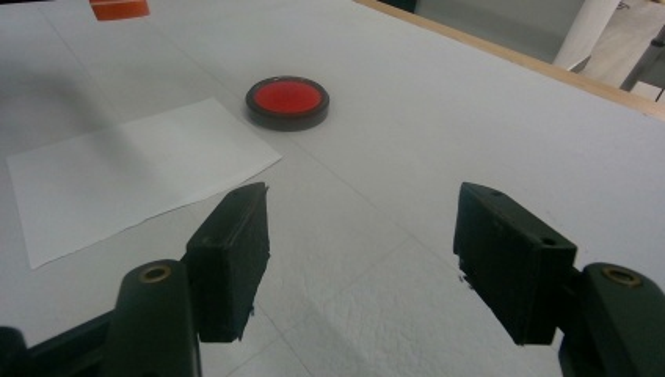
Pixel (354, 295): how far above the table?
0 inches

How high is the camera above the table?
6 inches

